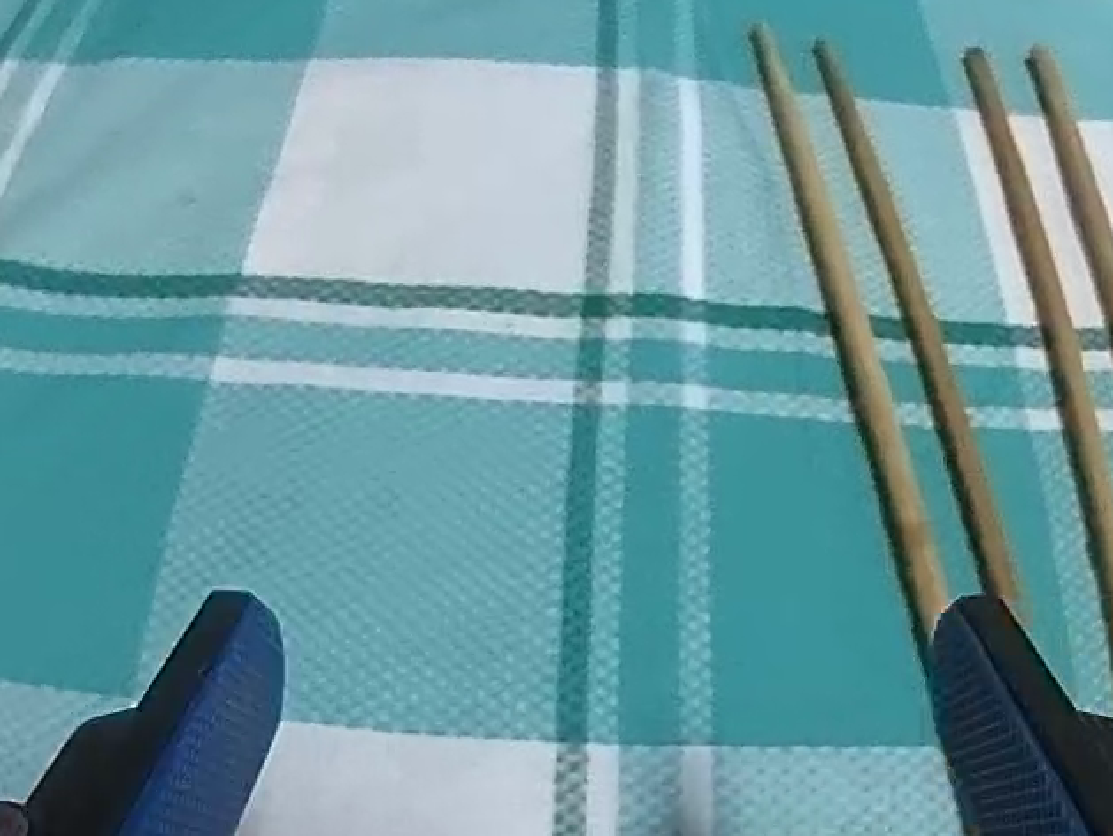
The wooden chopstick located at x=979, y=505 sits 0.21 m from the camera.
